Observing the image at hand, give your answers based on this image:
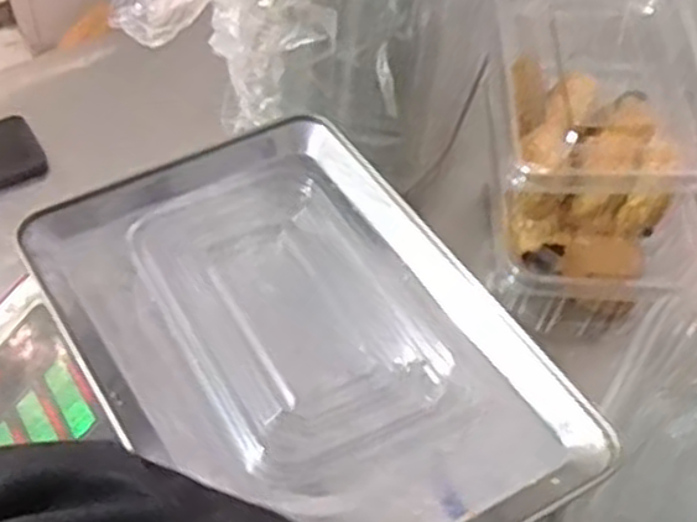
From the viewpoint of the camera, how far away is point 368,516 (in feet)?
1.497

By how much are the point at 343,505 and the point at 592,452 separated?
140 mm

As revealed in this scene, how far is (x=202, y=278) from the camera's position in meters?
0.549

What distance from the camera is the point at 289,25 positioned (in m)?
0.643

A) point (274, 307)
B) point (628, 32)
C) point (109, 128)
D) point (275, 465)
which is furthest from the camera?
point (109, 128)

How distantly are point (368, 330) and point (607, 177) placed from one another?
7.64 inches

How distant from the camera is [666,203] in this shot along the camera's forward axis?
60.3cm

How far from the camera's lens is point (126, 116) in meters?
0.812

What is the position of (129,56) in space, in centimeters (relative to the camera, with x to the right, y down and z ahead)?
(-21.6, -19.8, 85.8)

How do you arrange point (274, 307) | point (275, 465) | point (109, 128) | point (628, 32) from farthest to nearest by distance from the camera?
point (109, 128) → point (628, 32) → point (274, 307) → point (275, 465)

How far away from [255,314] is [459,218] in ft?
1.136

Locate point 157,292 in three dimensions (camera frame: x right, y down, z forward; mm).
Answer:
(-119, 20, 534)

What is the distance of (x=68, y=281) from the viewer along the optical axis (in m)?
0.519

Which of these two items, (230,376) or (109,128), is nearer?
(230,376)

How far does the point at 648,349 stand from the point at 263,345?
24.2 centimetres

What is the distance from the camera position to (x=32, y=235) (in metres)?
0.543

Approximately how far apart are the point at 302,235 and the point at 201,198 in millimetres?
73

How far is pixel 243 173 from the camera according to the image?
601 millimetres

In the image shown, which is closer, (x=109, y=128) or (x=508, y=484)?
(x=508, y=484)

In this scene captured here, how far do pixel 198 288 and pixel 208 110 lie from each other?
280 mm

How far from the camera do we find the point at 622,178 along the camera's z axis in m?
0.602

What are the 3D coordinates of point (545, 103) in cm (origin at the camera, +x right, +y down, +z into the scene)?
(14.1, -11.3, 67.8)
